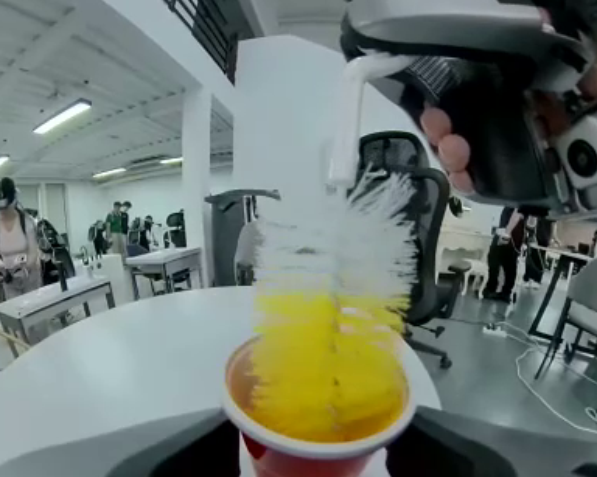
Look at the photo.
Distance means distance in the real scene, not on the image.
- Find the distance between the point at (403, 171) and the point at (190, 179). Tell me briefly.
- 7.7 ft or so.
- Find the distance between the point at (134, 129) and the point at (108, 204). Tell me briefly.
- 9.6 ft or so.
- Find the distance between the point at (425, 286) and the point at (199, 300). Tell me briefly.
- 2.9 ft or so.
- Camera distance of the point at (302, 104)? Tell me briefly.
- Around 10.7 ft.
